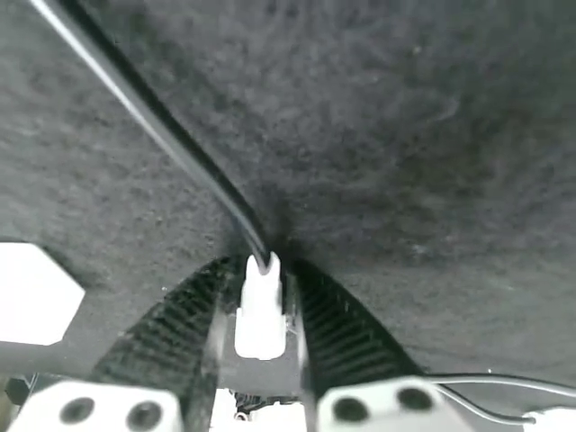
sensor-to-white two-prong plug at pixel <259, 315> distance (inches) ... 4.5
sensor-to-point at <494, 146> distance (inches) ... 3.1
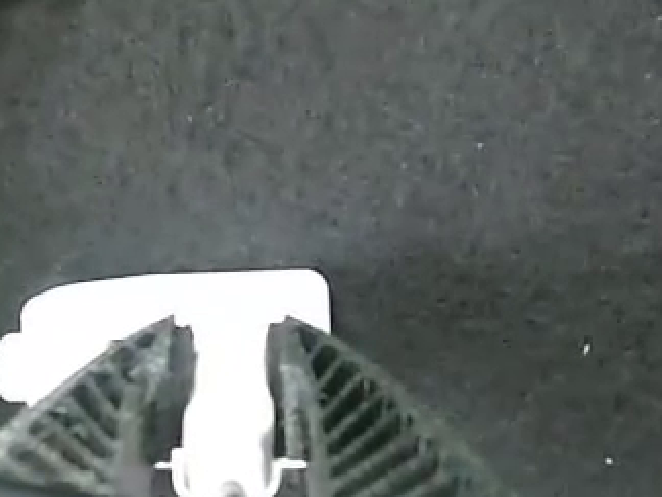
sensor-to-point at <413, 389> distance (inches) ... 6.2
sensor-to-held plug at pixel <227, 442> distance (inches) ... 4.6
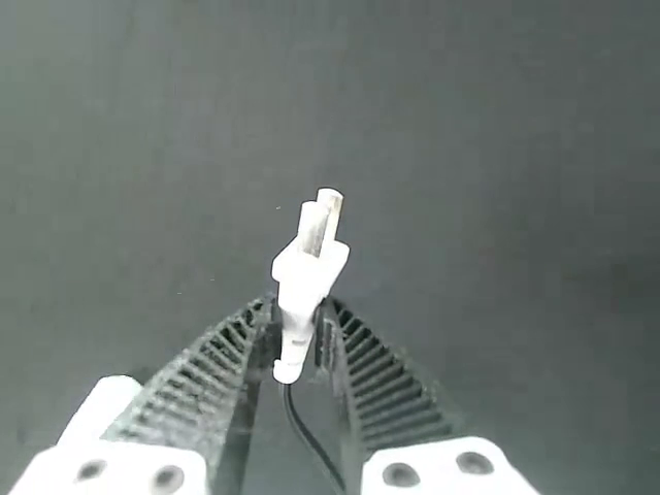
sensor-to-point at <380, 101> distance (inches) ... 10.6
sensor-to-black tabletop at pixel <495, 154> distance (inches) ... 9.9
